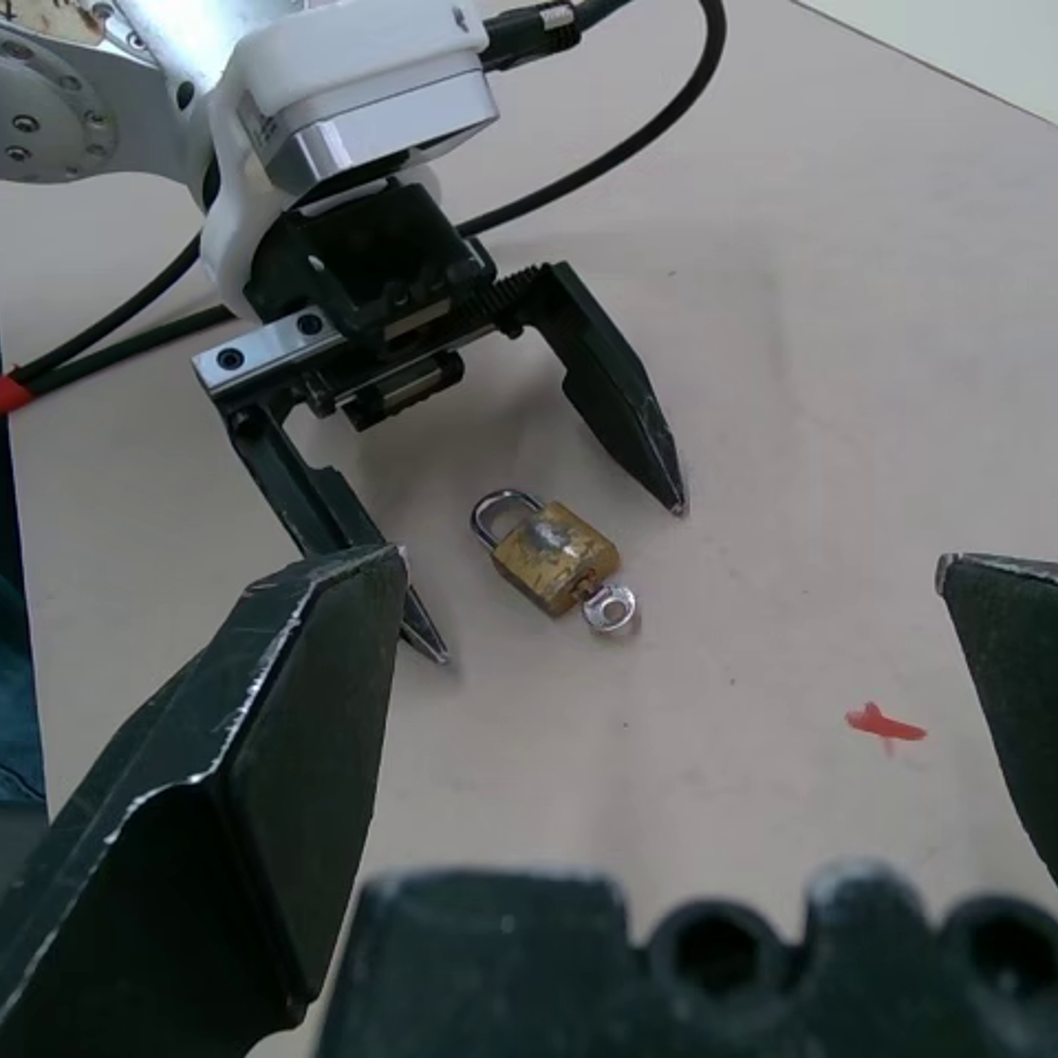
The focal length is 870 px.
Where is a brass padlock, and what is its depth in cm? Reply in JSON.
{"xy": [558, 560], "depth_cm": 21.4}
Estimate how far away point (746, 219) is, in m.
0.32
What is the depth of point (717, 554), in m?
0.22
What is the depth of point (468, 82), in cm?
16.9
